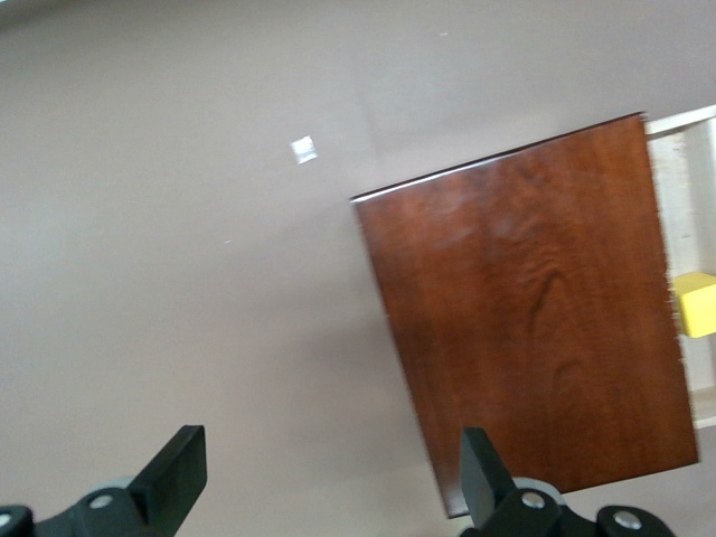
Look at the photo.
Compute the depth of the block near 696,305 in camera coordinates. Answer in cm. Number only. 42.4
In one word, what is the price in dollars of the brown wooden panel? Unknown
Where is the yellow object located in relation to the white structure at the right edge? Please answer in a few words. Inside the white structure
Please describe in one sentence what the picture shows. The picture shows a brown wood-grain panel in front of a white compartment holding a yellow object, with a plain grey surface behind and two black gripper fingers at the bottom.
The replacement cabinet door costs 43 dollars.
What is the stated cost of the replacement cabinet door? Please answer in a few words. 43 dollars
camera to the point at 141,137 distance pls
Answer in cm. Number only. 58.3
Straight-line distance, the block near 696,305 to the point at 693,455, in cm? Number only. 14.5
